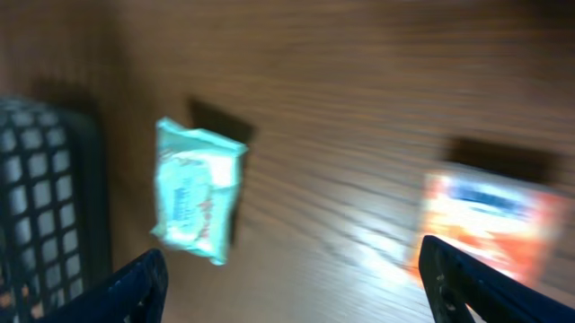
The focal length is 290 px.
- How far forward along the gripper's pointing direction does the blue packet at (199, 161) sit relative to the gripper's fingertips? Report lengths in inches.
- 5.8 inches
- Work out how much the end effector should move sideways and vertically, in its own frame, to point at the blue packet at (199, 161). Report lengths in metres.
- Left: 0.072 metres, down: 0.029 metres
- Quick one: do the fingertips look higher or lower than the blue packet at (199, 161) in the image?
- Lower
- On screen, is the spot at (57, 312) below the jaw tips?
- Yes
